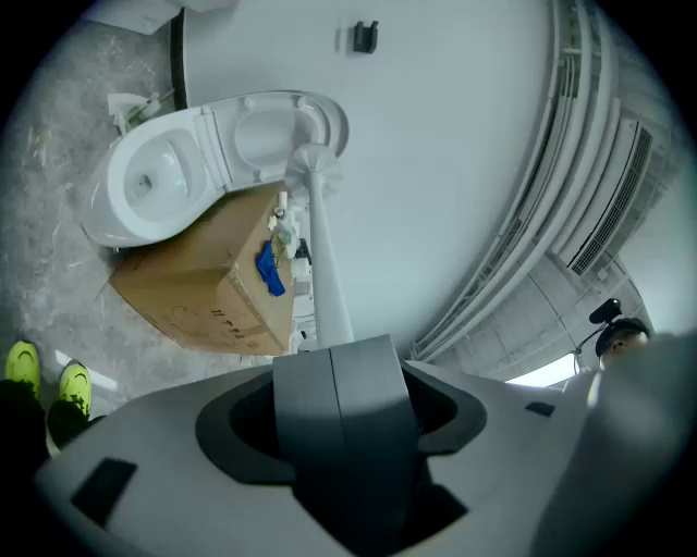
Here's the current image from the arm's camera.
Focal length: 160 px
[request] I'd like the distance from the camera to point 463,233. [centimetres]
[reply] 131.6 centimetres
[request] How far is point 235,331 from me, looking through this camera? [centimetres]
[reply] 53.2 centimetres
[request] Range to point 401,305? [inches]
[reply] 78.2 inches
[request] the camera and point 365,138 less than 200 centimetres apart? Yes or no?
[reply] yes
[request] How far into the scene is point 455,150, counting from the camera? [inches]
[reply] 30.7 inches
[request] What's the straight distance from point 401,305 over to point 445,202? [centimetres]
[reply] 128.3 centimetres
